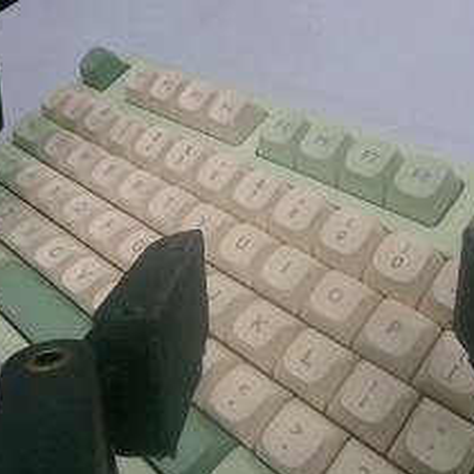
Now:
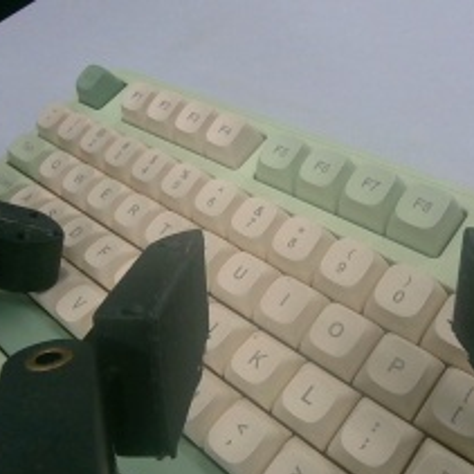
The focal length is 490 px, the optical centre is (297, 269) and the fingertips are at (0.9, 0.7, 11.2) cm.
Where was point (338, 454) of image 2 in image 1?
[337, 413]
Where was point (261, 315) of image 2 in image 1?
[262, 283]
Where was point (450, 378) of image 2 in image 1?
[447, 340]
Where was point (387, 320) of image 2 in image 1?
[386, 285]
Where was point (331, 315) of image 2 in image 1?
[330, 281]
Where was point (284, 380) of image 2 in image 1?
[284, 344]
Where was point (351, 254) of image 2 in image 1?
[350, 223]
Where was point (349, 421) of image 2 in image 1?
[348, 381]
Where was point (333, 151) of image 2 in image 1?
[333, 125]
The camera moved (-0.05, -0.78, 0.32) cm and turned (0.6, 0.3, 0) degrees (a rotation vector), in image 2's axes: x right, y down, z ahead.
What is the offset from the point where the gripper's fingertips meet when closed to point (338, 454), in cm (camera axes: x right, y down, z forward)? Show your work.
In image 1: (337, 413)
Lens distortion: small
With the camera's turn undone = (337, 413) rotated by (-0.6, -0.3, 0) degrees = (335, 419)
Parallax in y = 419 − 454 = -35 px
Pixels from centre = 419 − 269 = 150 px
Depth = (focal length × move down − pixels from centre × move ahead) ÷ parallax = (490 × (-0.78) − 150 × 0.32) ÷ (-35) = (-382.2 − 48) ÷ (-35) = -430.2 ÷ (-35) = 12.3 cm
Right of the camera = (x − centre x) × depth ÷ focal length = (338 − 297) × 12.3 ÷ 490 = 1.0 cm
Down from the camera = (y − centre y) × depth ÷ focal length = (454 − 269) × 12.3 ÷ 490 = 4.6 cm
From the fingertips = (right, down, depth) − fingertips = (1.0, 4.6, 12.3) − (0.9, 0.7, 11.2) = (0.1, 3.9, 1.1) cm
Between the fingers? no
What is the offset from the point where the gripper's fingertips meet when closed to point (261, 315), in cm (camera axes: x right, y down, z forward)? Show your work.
In image 1: (262, 283)
Lens distortion: small
With the camera's turn undone = (262, 283) rotated by (-0.6, -0.3, 0) degrees = (259, 288)
Parallax in y = 288 − 315 = -27 px
Pixels from centre = 288 − 269 = 19 px
Depth = (focal length × move down − pixels from centre × move ahead) ÷ parallax = (490 × (-0.78) − 19 × 0.32) ÷ (-27) = (-382.2 − 6.08) ÷ (-27) = -388.28 ÷ (-27) = 14.4 cm
Right of the camera = (x − centre x) × depth ÷ focal length = (261 − 297) × 14.4 ÷ 490 = -1.1 cm
Down from the camera = (y − centre y) × depth ÷ focal length = (315 − 269) × 14.4 ÷ 490 = 1.4 cm
From the fingertips = (right, down, depth) − fingertips = (-1.1, 1.4, 14.4) − (0.9, 0.7, 11.2) = (-2.0, 0.7, 3.2) cm
Between the fingers? no
